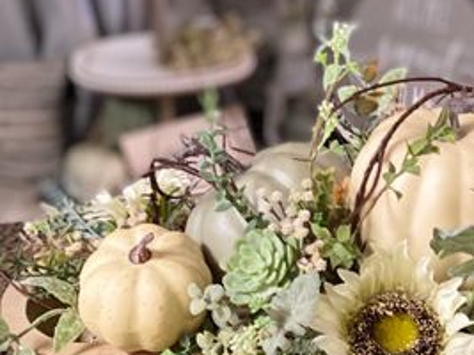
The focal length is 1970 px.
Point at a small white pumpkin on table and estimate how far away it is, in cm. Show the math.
Location: (142, 288)
Edges: (100, 338), (187, 236)
Apparent size = sqrt((187 - 100)^2 + (338 - 236)^2) = 134 px
Physical size: about 9.5 cm
Distance = focal length * physical size / apparent size = 1970 * 9.5 / 134 = 139.7 cm
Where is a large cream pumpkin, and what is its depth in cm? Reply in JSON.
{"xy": [441, 183], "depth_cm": 139.5}
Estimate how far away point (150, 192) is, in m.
1.504
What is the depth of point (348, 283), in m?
1.365
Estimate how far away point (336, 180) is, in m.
1.441
